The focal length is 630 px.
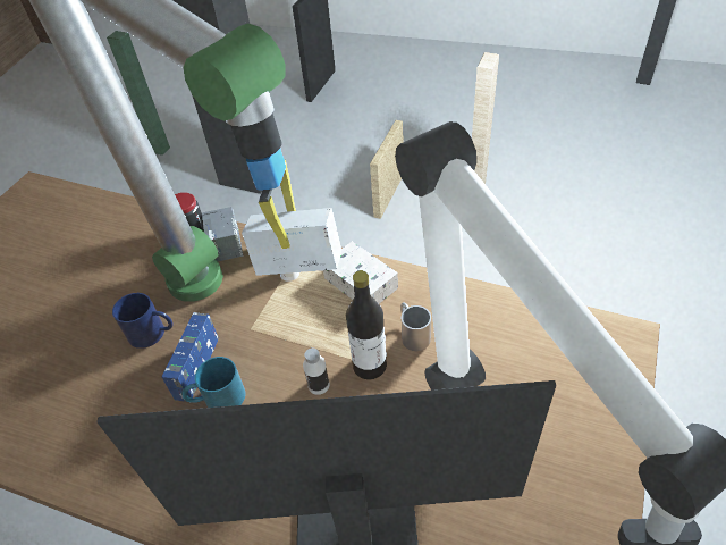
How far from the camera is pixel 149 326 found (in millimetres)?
1441

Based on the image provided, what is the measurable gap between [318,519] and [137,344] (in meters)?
0.599

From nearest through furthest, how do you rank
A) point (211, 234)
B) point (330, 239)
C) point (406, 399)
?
point (406, 399) < point (330, 239) < point (211, 234)

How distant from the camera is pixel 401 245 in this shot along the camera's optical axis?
2.844 metres

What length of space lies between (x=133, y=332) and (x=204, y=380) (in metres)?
0.215

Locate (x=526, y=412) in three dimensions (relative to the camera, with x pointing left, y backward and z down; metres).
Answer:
(-0.221, -0.833, 0.189)

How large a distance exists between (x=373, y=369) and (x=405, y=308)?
0.160 metres

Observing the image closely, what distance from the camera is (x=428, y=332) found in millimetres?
1385

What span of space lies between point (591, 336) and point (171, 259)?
100.9 centimetres

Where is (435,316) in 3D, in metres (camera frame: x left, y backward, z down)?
(-0.124, -1.071, 0.075)

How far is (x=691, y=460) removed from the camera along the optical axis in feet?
2.355

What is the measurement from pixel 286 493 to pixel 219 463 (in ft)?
0.467

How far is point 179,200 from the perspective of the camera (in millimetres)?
1625

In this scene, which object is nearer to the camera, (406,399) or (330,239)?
(406,399)

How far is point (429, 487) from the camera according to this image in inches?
39.42

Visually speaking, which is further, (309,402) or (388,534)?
(388,534)

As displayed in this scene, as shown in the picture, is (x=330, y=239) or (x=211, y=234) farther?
(x=211, y=234)

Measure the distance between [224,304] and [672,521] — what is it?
1.085m

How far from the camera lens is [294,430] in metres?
0.839

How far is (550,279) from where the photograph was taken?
80.0 centimetres

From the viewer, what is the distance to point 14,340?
1519 millimetres

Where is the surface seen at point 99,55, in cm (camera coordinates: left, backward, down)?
(47.9, -117.0, -39.5)

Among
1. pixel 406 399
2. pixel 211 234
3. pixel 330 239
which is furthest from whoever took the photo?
pixel 211 234
